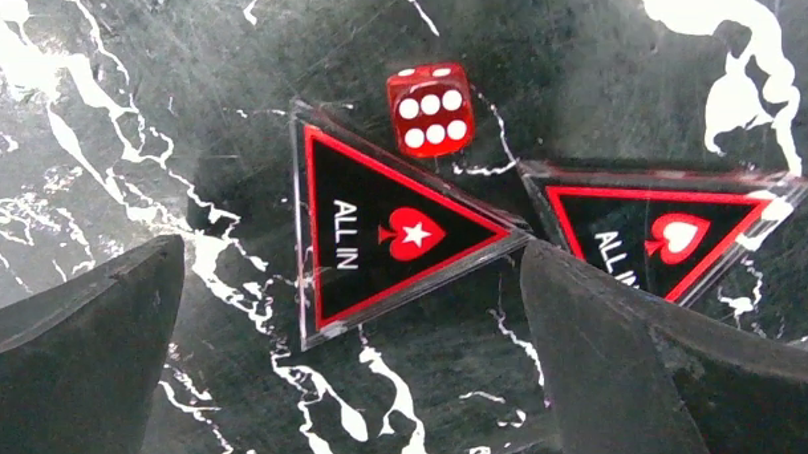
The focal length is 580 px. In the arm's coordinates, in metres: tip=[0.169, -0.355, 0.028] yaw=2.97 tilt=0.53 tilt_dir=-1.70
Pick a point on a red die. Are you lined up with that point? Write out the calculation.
Red die: pixel (429, 89)
Going straight down, the gripper lands at: (349, 251)
Error right in the image ≈ 0.018 m
Error up in the image ≈ 0.045 m
Image right, in the arm's axes = (cos(yaw), sin(yaw)) = (cos(2.97), sin(2.97)) = (-0.985, 0.171)
Image up, in the arm's axes = (-sin(yaw), cos(yaw)) = (-0.171, -0.985)
Move = error right * image right + error up * image up = 0.018 * (-0.985, 0.171) + 0.045 * (-0.171, -0.985) = (-0.025, -0.041) m
Target = tip + move = (0.169, -0.355) + (-0.025, -0.041) = (0.144, -0.396) m
Length of the move = sqrt((-0.025)^2 + (-0.041)^2) = 0.048 m
Lined up (within 0.02 m)? 0.048 >= 0.02, so no
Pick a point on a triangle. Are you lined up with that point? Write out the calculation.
Triangle: pixel (398, 232)
Going straight down, the gripper lands at: (349, 251)
Error right in the image ≈ 0.012 m
Error up in the image ≈ 0.005 m
Image right, in the arm's axes = (cos(yaw), sin(yaw)) = (cos(2.97), sin(2.97)) = (-0.985, 0.171)
Image up, in the arm's axes = (-sin(yaw), cos(yaw)) = (-0.171, -0.985)
Move = error right * image right + error up * image up = 0.012 * (-0.985, 0.171) + 0.005 * (-0.171, -0.985) = (-0.013, -0.003) m
Target = tip + move = (0.169, -0.355) + (-0.013, -0.003) = (0.156, -0.358) m
Length of the move = sqrt((-0.013)^2 + (-0.003)^2) = 0.013 m
Lined up (within 0.02 m)? 0.013 < 0.02, so yes
